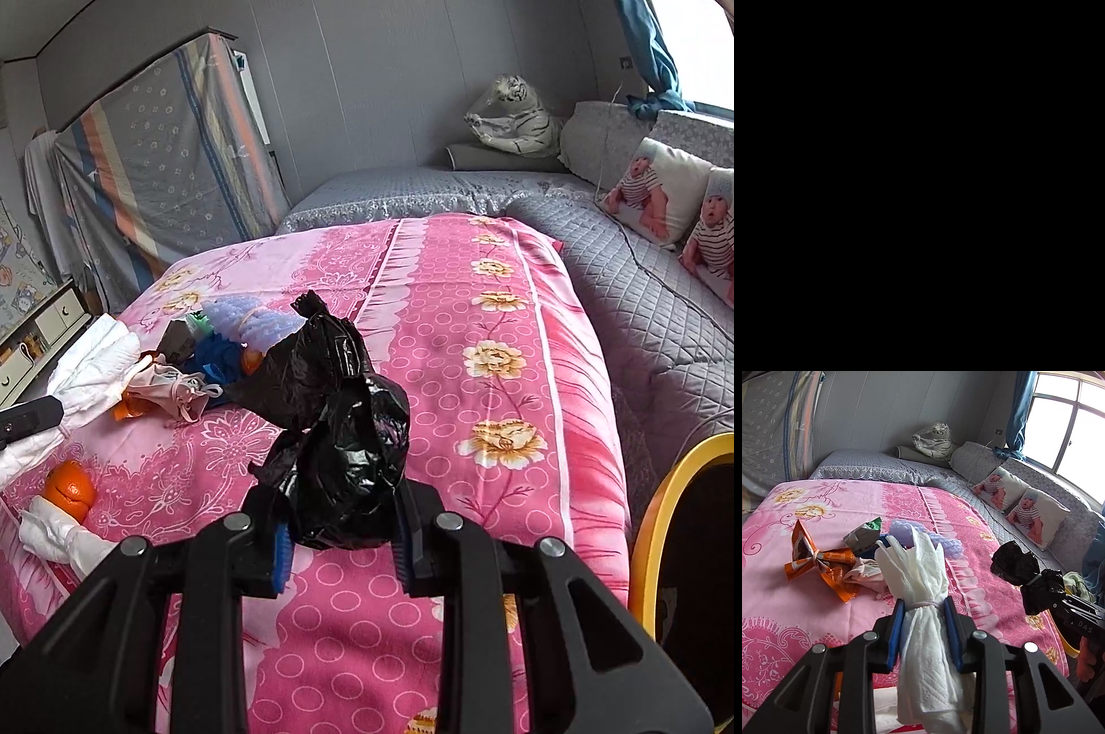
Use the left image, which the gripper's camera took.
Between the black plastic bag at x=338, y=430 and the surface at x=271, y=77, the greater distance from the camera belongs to the surface at x=271, y=77.
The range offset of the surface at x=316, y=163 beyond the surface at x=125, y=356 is 1.83 meters.
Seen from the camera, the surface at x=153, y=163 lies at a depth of 1.54 meters.
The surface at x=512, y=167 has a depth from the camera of 1.60 meters.
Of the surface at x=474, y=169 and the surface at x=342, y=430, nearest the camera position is the surface at x=342, y=430.
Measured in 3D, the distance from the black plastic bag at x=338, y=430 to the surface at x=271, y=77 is 2.51 meters.
